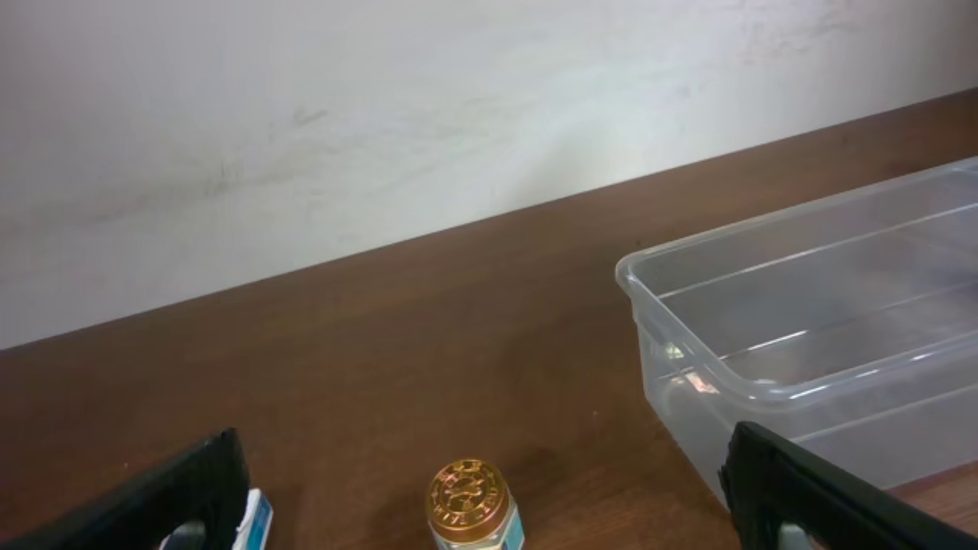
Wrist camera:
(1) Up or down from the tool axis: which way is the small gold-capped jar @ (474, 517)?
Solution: down
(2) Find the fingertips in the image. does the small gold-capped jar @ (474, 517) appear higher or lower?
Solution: lower
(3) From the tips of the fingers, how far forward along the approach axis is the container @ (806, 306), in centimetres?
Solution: 22.5
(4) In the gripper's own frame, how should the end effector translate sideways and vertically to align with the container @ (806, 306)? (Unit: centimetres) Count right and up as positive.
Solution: (21.6, -9.5)
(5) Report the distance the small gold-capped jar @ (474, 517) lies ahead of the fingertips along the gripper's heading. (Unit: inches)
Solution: 3.0
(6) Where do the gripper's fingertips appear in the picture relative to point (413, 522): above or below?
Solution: above
